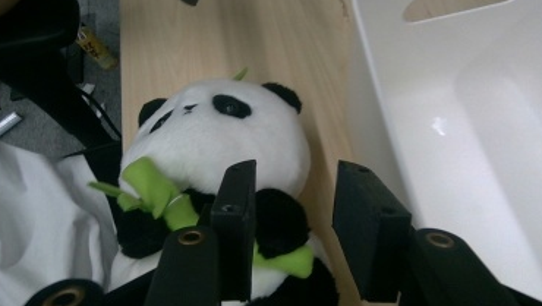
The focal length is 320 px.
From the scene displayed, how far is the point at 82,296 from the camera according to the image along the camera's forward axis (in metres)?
0.06

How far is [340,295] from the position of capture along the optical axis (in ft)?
0.83

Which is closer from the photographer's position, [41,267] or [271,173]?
[271,173]

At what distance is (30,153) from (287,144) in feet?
1.16

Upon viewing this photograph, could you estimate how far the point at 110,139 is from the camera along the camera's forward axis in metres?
0.62

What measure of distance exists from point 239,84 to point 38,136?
1.22m

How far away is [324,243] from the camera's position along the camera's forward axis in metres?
0.27

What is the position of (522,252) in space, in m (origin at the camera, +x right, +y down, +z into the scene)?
(0.196, 0.078, 0.247)

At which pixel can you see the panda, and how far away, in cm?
(211, 154), 19.0 cm

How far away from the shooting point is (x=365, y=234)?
0.08 metres

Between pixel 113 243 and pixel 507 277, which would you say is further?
pixel 113 243

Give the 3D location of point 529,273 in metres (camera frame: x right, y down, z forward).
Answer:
(0.197, 0.092, 0.242)

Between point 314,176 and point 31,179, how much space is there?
1.091ft

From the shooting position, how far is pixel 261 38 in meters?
0.36

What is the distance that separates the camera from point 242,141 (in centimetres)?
19.9

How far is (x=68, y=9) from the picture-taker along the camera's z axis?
0.37 metres

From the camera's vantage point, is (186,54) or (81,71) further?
(81,71)

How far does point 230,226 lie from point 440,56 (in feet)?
0.91
